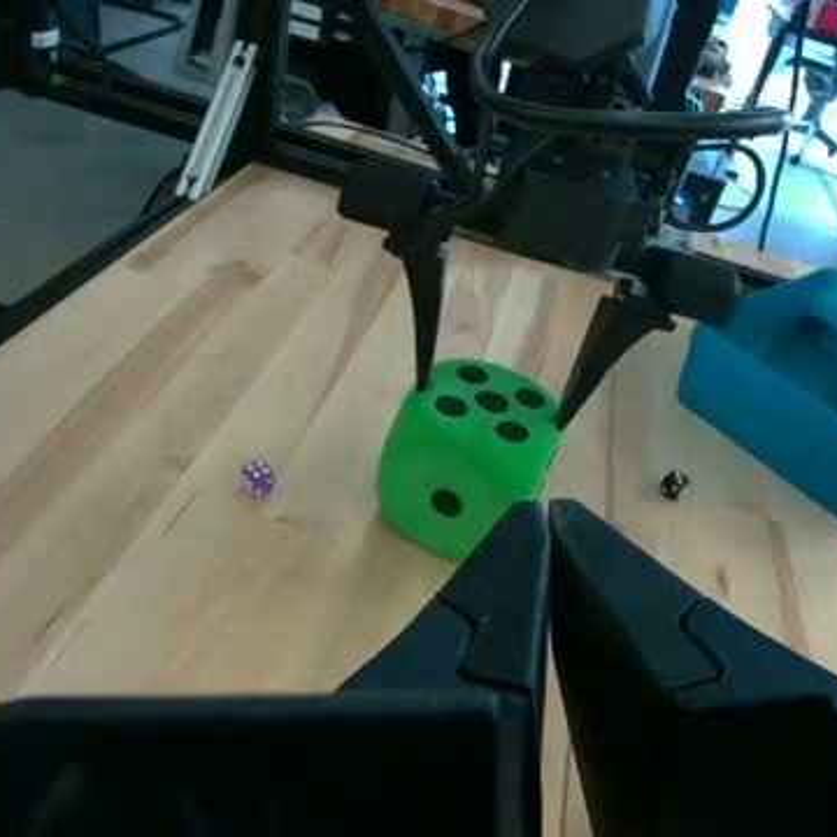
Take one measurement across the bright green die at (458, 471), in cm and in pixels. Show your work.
True span ≈ 10.1 cm
Opposite edges: (423, 543), (510, 370)
Span in the image = √((510 − 423)² + (543 − 370)²) = 194 px
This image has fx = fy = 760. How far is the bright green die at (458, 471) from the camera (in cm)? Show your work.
Distance from the camera = focal length × true span ÷ span in the image = 760 × 10.1 ÷ 194 = 39.6 cm
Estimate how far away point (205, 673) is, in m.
0.32
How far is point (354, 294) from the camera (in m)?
0.59
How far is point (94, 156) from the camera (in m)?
2.55
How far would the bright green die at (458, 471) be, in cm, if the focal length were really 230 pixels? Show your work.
Distance from the camera = focal length × true span ÷ span in the image = 230 × 10.1 ÷ 194 = 12.0 cm
